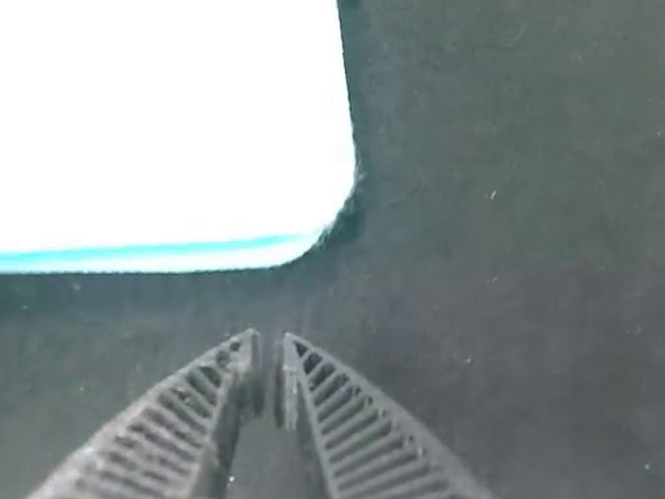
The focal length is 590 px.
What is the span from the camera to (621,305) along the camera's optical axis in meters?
0.196

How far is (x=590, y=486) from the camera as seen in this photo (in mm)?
176

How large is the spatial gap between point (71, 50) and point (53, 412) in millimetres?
111

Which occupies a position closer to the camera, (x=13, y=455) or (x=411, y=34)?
(x=13, y=455)

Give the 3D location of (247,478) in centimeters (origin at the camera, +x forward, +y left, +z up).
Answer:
(16.3, 2.4, -6.4)

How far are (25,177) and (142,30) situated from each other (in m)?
0.061

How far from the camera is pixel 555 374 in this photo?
0.185 meters

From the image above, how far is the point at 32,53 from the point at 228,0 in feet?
0.215

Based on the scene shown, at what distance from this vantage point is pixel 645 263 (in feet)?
0.664

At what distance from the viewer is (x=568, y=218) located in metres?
0.202

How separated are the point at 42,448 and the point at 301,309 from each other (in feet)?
0.255

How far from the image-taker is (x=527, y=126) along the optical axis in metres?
0.211

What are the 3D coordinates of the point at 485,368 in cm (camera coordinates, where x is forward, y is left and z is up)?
(18.1, -4.7, -3.6)

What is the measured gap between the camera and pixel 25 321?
0.161 meters

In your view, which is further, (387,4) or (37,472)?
(387,4)

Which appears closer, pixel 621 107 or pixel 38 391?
pixel 38 391

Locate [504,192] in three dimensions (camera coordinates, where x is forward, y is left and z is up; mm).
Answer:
(201, -58, 19)

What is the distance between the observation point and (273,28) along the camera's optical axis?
0.204 meters

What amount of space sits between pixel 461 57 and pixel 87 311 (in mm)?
152

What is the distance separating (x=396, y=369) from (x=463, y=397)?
0.022 m

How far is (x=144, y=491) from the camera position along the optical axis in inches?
3.36
